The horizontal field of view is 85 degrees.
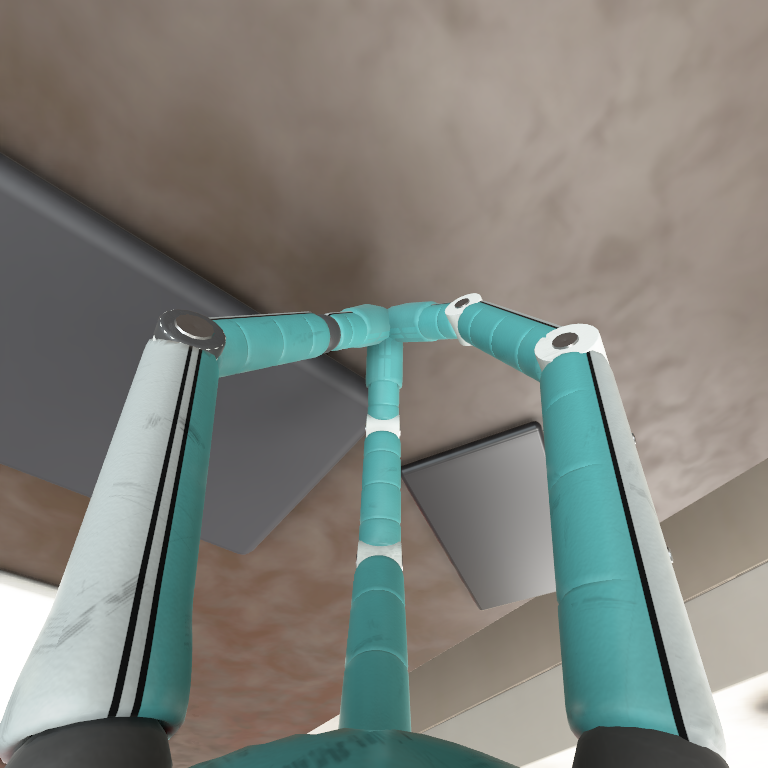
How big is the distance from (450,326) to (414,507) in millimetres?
176

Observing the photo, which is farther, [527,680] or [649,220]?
[527,680]

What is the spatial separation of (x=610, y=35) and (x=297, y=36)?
111mm

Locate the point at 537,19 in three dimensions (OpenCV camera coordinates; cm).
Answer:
(5.3, -12.7, 14.7)

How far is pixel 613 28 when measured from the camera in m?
0.15

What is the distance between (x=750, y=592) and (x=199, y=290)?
569 millimetres

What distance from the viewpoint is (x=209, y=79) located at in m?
0.15

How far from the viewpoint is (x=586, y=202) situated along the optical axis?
181 mm

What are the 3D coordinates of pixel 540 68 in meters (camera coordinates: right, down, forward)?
(0.057, -0.116, 0.154)

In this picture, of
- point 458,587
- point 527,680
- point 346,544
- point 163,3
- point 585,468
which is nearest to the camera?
point 585,468

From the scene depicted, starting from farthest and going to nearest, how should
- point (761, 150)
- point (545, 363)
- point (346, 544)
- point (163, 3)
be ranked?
point (346, 544), point (761, 150), point (163, 3), point (545, 363)

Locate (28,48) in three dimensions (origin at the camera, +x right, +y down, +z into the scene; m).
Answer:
(-0.123, -0.116, 0.146)

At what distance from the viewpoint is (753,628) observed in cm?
40.9

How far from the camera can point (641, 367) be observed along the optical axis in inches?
9.02

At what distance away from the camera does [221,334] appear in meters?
0.10

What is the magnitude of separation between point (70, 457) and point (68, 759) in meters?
0.23

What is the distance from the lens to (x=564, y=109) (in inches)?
6.36

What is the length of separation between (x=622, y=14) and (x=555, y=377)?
0.488ft

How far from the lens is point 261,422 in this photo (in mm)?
218

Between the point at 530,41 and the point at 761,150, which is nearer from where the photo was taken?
the point at 530,41

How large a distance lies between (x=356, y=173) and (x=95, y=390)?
0.16m

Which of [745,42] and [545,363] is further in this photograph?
[745,42]

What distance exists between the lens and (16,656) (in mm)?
347
